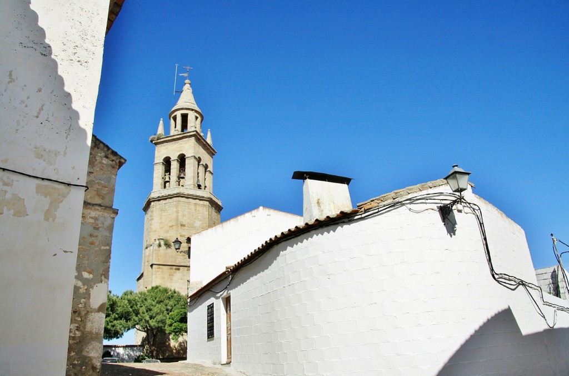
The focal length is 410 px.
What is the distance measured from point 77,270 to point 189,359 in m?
10.5

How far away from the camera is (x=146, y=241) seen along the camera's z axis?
29.1m

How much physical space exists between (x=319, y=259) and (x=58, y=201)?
4886mm

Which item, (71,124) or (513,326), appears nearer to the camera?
(71,124)

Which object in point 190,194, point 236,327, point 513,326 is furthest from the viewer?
point 190,194

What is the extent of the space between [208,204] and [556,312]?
23166mm

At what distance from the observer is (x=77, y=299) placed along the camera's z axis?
6379 mm

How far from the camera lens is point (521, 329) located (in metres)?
8.21

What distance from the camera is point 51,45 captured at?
21.6ft

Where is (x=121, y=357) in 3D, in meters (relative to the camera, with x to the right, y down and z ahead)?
(-9.75, 10.18, 24.69)

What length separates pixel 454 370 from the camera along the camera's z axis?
7.00 m

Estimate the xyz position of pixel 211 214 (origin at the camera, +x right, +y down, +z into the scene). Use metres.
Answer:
(-5.32, 1.98, 30.22)

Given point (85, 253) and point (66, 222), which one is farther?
point (85, 253)

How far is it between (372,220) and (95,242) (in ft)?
16.4

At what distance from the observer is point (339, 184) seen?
12336mm

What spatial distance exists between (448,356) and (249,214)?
1322 cm

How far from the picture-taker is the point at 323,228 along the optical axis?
8.56 metres

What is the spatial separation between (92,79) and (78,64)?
322 millimetres

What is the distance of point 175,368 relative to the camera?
1226 centimetres

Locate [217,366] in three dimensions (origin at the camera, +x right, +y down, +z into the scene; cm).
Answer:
(-199, 531, 1223)

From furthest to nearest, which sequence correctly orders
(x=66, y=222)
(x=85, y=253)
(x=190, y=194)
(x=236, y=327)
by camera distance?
1. (x=190, y=194)
2. (x=236, y=327)
3. (x=85, y=253)
4. (x=66, y=222)

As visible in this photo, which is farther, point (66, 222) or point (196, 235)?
point (196, 235)

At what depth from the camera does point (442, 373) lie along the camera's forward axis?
694 cm
